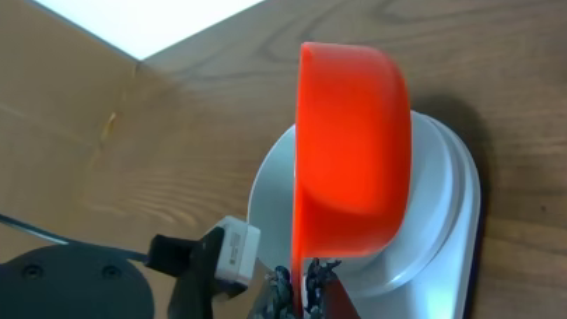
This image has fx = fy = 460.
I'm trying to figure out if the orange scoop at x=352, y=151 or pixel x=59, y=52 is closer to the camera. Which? orange scoop at x=352, y=151
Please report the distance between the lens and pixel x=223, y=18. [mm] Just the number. 764
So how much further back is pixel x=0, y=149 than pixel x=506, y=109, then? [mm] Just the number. 549
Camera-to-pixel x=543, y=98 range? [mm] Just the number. 296
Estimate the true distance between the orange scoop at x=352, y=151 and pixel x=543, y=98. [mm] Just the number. 262
